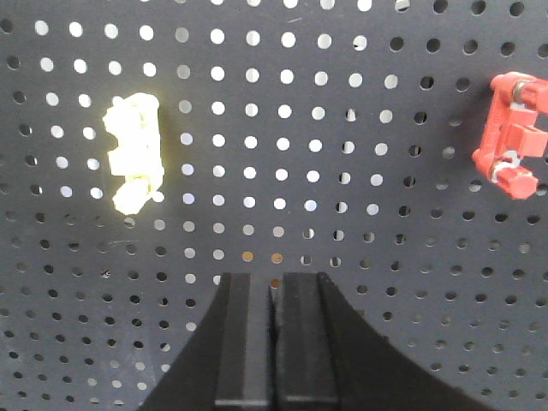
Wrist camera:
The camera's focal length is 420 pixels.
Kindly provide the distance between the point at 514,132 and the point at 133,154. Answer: About 16.7 centimetres
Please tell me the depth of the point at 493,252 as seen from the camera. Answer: About 22.4 centimetres
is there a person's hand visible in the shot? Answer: No, there's no hand in view.
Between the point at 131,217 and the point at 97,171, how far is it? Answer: About 3.0 centimetres
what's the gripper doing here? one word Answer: Approaching
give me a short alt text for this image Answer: A dark gripper points at a black perforated panel with a yellow object and a red object on it.
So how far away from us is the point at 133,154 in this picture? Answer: About 19.1 centimetres
